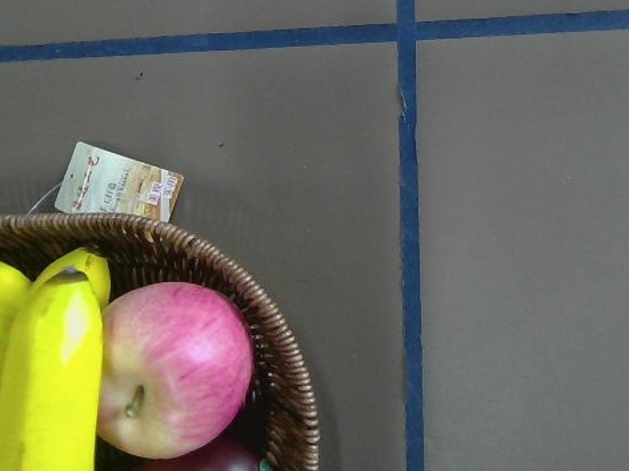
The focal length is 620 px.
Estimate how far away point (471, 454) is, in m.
0.341
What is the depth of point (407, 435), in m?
0.347
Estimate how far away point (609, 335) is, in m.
0.328
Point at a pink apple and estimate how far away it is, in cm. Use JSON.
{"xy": [176, 374], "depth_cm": 27.8}
